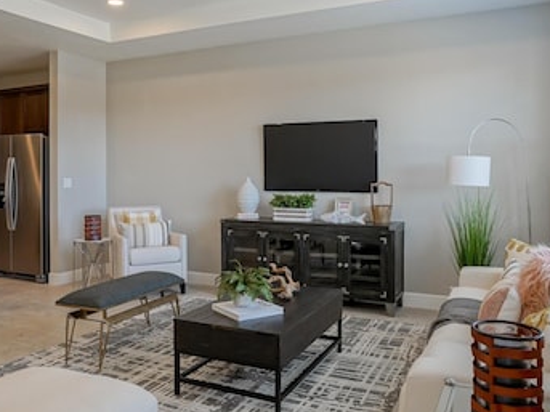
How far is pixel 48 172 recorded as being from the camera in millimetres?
5825

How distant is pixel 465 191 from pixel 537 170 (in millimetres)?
593

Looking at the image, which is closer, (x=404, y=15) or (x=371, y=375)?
(x=371, y=375)

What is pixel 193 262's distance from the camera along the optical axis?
239 inches

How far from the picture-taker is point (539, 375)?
1.54 metres

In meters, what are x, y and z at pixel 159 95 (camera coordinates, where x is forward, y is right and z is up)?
(6.11, -1.40, 1.34)

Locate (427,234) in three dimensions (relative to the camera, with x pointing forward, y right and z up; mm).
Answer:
(4989, 1409, -263)

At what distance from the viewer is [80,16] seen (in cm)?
506

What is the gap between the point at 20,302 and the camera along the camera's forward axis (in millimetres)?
5006

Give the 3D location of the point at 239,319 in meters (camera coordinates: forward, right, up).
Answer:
(2.89, -0.20, -0.63)

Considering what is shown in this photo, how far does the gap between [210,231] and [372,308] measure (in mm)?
2014

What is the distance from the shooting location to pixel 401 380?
127 inches

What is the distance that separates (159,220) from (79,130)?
1.57m

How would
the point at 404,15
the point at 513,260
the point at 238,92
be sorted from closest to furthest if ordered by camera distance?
1. the point at 513,260
2. the point at 404,15
3. the point at 238,92

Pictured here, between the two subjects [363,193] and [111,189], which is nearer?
[363,193]

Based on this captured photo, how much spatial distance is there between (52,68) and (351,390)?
189 inches

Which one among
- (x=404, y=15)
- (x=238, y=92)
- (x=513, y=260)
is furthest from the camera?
(x=238, y=92)

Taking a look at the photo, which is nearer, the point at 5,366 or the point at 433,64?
the point at 5,366

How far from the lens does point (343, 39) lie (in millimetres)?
5164

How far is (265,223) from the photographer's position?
5.16 metres

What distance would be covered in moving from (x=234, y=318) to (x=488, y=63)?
332cm

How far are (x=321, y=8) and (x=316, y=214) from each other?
200 cm

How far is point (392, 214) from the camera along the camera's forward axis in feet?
16.6
